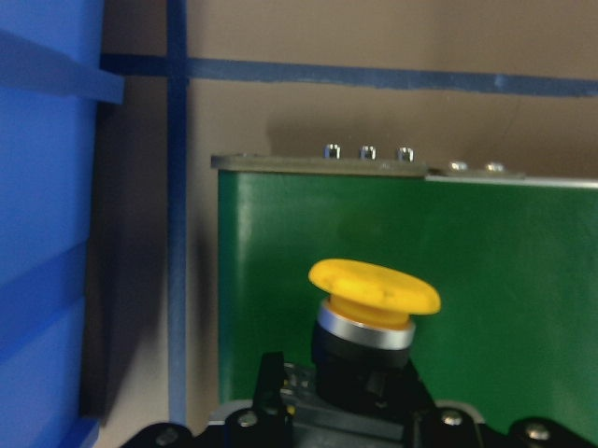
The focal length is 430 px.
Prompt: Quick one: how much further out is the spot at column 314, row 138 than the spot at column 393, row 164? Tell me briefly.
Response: By about 6.6 cm.

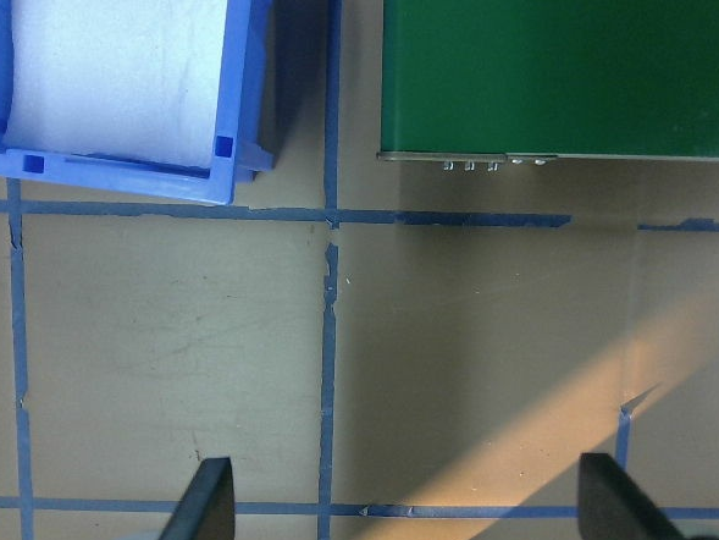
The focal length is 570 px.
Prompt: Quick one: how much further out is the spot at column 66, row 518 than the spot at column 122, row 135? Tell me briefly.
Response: By about 6.9 cm.

